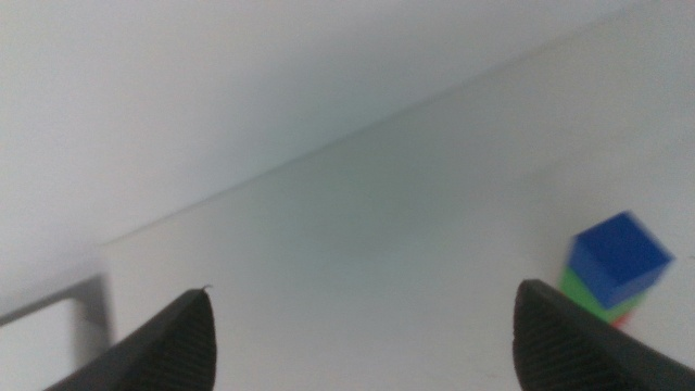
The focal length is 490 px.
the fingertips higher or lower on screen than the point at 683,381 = higher
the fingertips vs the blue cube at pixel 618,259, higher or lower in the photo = lower
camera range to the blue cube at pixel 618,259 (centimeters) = 36.4
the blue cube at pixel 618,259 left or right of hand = right
